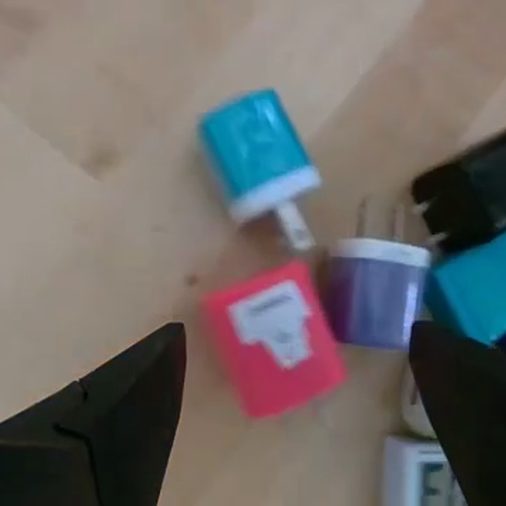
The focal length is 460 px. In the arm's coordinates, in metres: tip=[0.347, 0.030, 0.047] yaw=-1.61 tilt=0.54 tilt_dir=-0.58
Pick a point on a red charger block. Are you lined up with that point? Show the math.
Red charger block: pixel (277, 350)
Spot straight below the gripper: (269, 332)
Error right in the image: about 0.003 m
Error up in the image: about -0.005 m
Image right, in the arm's axes = (cos(yaw), sin(yaw)) = (cos(-1.61), sin(-1.61)) = (-0.039, -0.999)
Image up, in the arm's axes = (-sin(yaw), cos(yaw)) = (0.999, -0.039)
Move = error right * image right + error up * image up = 0.003 * (-0.039, -0.999) + (-0.005) * (0.999, -0.039) = (-0.005, -0.003) m
Target = tip + move = (0.347, 0.030) + (-0.005, -0.003) = (0.342, 0.027) m
Distance to move = sqrt((-0.005)^2 + (-0.003)^2) = 0.006 m
Lined up (within 0.02 m)? 0.006 < 0.02, so yes
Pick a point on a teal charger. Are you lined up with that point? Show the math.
Teal charger: pixel (494, 281)
Spot straight below the gripper: (269, 332)
Error right in the image: about 0.093 m
Error up in the image: about 0.017 m
Image right, in the arm's axes = (cos(yaw), sin(yaw)) = (cos(-1.61), sin(-1.61)) = (-0.039, -0.999)
Image up, in the arm's axes = (-sin(yaw), cos(yaw)) = (0.999, -0.039)
Move = error right * image right + error up * image up = 0.093 * (-0.039, -0.999) + 0.017 * (0.999, -0.039) = (0.013, -0.094) m
Target = tip + move = (0.347, 0.030) + (0.013, -0.094) = (0.360, -0.064) m
Distance to move = sqrt(0.013^2 + (-0.094)^2) = 0.095 m
Lined up (within 0.02 m)? 0.095 >= 0.02, so no
